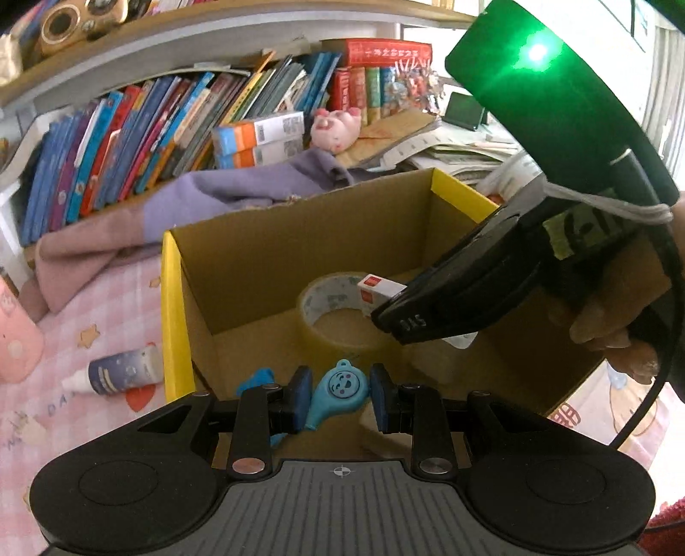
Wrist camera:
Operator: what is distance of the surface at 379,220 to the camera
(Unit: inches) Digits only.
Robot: 10.9
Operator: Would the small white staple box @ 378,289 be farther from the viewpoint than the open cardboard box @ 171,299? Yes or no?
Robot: yes
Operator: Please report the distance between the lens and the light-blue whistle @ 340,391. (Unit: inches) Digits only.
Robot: 5.3
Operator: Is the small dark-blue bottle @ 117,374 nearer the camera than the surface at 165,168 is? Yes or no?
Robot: yes
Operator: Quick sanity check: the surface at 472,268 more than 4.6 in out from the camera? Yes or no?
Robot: no
